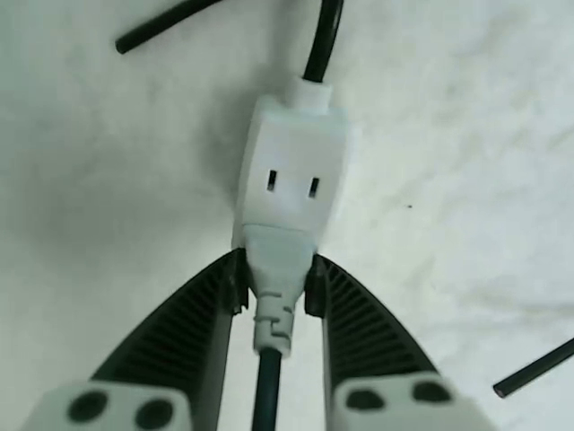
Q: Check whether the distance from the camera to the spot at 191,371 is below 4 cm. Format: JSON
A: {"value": false}
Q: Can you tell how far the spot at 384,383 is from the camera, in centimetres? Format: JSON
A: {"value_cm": 8.0}
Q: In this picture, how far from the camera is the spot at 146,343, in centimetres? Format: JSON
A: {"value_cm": 9.1}
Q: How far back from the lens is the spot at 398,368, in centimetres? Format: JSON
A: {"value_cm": 8.6}
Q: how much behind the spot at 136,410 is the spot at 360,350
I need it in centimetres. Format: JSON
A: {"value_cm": 2.1}
